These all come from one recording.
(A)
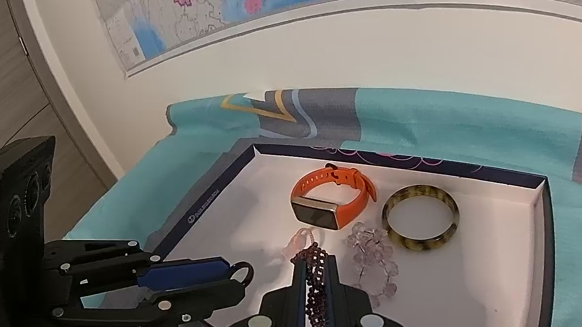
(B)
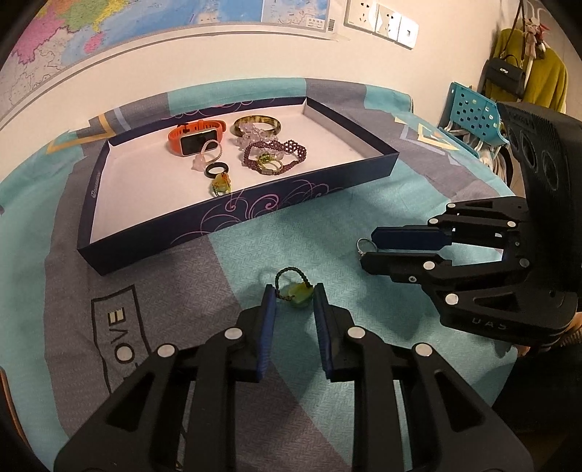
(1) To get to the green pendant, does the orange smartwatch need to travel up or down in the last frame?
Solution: down
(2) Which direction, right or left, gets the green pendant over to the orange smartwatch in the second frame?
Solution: left
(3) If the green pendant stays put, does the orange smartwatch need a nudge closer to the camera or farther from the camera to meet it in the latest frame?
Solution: closer
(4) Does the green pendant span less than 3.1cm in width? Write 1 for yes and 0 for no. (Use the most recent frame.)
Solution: 1
